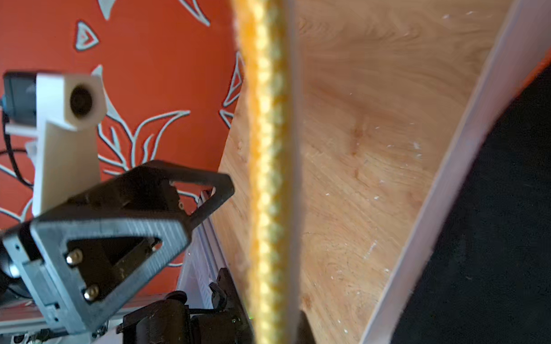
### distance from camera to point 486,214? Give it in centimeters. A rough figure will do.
16 centimeters.

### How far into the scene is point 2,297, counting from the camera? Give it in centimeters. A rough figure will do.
21 centimeters.

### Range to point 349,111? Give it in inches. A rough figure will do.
12 inches.

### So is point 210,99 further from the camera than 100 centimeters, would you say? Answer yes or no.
No.

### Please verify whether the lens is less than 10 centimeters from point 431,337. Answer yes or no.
No.

